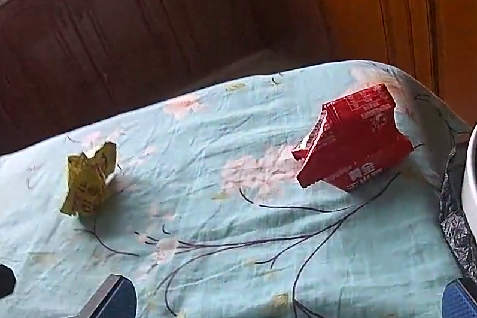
In which horizontal direction must the red wrapper near <354, 141> be translated to be centred in the frame?
A. left
B. right
-> A. left
In the wrist camera image, does the yellow wrapper near <87, 175> need to be moved right or left to be at the red wrapper near <354, 141>?
A. left
B. right
-> B. right
Does the red wrapper near <354, 141> come in narrower than 0.026 metres?
A. No
B. Yes
-> A. No
